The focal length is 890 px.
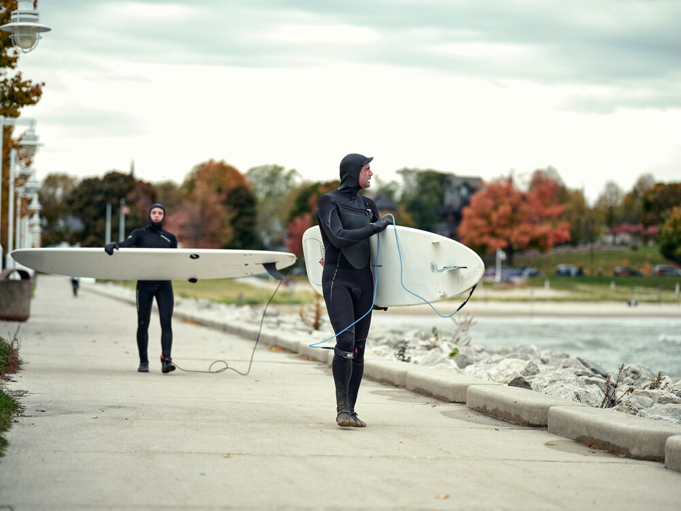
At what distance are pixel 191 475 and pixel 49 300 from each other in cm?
2885

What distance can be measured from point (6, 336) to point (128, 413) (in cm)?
824

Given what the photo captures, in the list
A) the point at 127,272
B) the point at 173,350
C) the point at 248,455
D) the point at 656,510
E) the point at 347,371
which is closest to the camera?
the point at 656,510

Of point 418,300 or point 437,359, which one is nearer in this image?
point 418,300

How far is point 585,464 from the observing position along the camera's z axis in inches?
234

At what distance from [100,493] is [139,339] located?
639 cm

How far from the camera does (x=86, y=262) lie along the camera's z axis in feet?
39.8

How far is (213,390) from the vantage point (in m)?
9.48

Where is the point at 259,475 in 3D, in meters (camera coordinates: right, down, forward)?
(-0.48, 1.29, 5.25)

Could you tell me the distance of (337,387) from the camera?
7.13 meters

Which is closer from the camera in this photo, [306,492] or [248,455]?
[306,492]

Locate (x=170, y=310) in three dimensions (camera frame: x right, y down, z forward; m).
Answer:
(-2.06, 0.66, 10.82)

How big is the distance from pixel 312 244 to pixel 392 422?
1.85m

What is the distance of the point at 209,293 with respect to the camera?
163 ft

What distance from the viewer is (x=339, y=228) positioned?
273 inches

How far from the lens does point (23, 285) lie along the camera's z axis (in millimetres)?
17312

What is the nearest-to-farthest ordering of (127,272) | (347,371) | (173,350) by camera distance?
1. (347,371)
2. (127,272)
3. (173,350)

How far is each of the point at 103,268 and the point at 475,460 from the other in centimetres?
751

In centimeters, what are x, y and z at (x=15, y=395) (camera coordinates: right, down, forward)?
(-301, 130, 826)

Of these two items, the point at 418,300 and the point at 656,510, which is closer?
the point at 656,510

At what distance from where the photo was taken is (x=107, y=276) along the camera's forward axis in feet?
40.8

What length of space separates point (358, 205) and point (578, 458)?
8.50 ft

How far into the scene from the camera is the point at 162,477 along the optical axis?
5.14m
